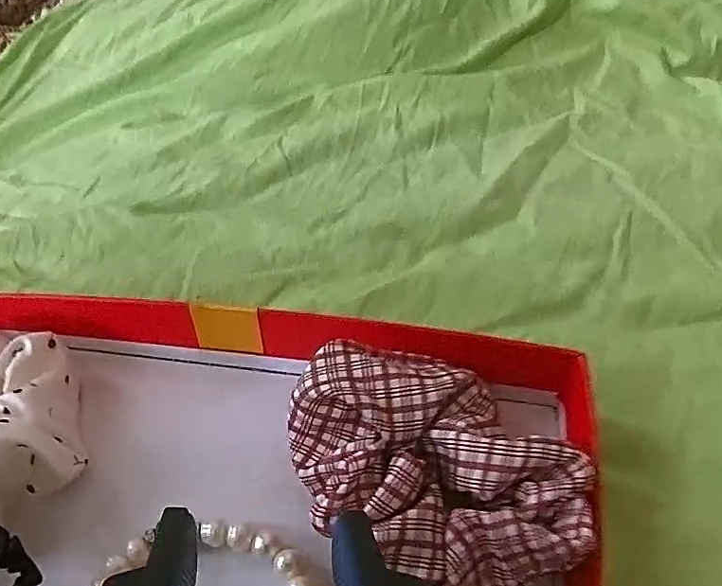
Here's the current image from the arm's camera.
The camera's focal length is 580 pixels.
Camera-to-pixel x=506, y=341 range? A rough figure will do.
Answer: 182 mm
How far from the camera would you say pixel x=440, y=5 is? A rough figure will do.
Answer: 340 mm
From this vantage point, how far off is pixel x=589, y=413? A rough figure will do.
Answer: 165 mm
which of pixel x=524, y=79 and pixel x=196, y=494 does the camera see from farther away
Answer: pixel x=524, y=79
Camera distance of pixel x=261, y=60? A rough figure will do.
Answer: 335 mm
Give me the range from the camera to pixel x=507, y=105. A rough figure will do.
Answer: 316 mm
